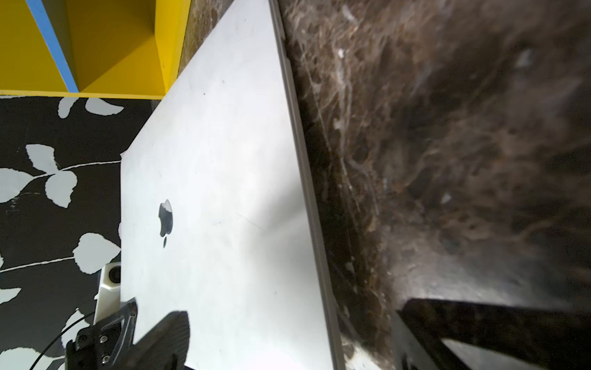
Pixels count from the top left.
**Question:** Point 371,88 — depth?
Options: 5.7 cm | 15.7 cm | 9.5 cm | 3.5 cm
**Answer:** 9.5 cm

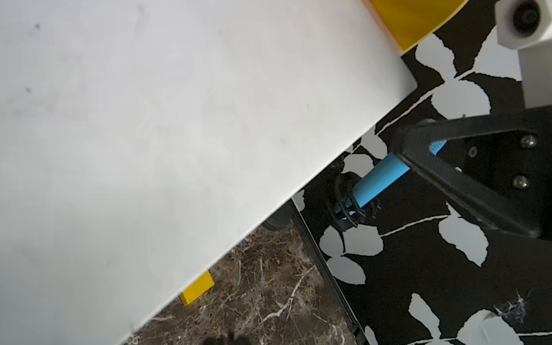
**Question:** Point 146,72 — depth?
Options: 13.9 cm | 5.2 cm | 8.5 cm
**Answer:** 8.5 cm

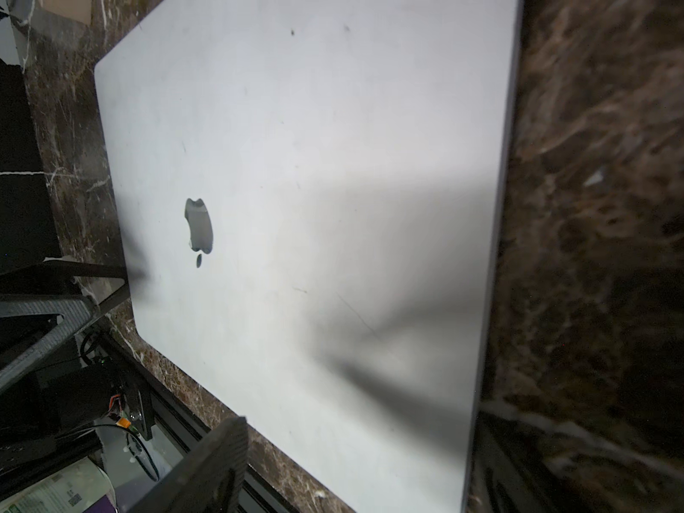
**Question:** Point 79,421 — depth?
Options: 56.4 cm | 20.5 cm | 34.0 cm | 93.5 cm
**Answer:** 34.0 cm

